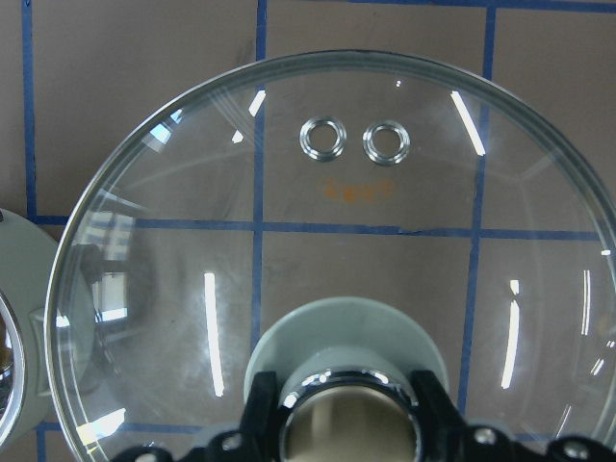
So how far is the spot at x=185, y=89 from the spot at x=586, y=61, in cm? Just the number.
42.2
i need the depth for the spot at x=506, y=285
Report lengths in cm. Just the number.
47.6
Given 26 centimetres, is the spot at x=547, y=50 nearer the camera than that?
Nope.
